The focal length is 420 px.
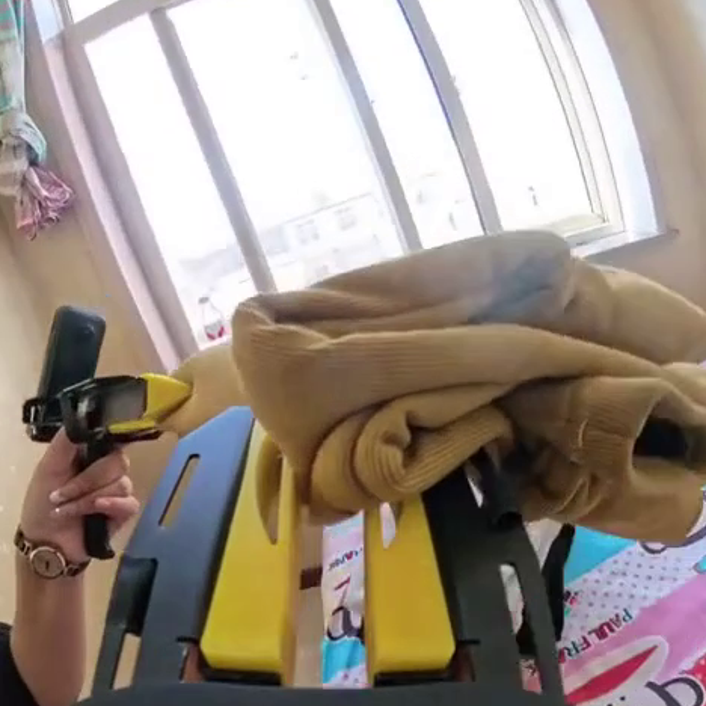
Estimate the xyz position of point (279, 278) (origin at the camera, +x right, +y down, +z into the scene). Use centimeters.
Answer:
(-21.2, -22.1, 122.1)

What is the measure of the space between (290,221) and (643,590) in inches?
46.50

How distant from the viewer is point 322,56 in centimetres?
113.3

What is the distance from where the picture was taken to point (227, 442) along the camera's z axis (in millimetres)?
93

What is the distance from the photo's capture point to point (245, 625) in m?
0.056

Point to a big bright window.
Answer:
[323, 107]

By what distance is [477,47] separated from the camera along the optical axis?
1180 millimetres

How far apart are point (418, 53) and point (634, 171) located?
0.791 m

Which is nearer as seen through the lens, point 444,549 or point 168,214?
point 444,549

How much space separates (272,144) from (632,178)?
46.18 inches

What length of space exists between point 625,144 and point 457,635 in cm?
162.4

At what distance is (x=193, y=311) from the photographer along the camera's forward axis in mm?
1160

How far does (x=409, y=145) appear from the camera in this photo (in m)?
1.211

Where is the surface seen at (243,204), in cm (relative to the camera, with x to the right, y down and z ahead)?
(-30.8, -43.4, 116.1)

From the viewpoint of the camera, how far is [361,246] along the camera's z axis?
4.112 ft

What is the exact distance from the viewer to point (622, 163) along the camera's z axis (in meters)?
1.223

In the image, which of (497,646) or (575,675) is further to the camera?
(575,675)

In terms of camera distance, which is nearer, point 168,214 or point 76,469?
point 76,469
